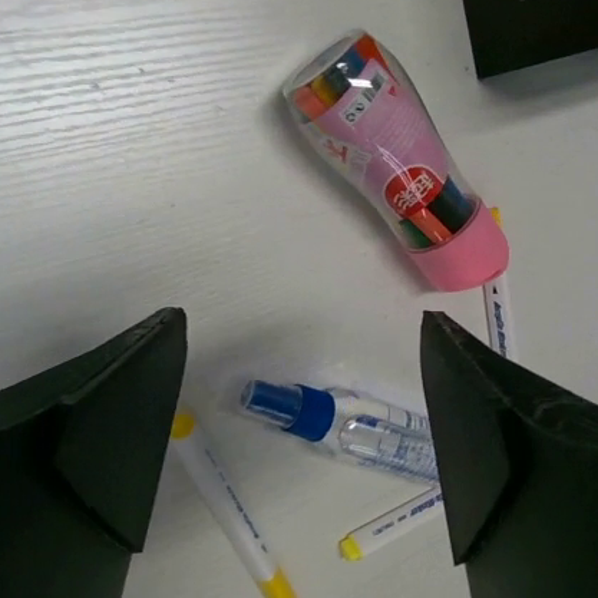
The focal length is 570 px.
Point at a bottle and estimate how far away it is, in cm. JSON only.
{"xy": [352, 426], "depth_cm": 27.3}
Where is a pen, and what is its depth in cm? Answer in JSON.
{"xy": [195, 453], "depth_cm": 24.8}
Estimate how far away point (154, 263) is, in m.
0.233
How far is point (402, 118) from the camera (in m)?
0.215
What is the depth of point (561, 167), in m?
0.325
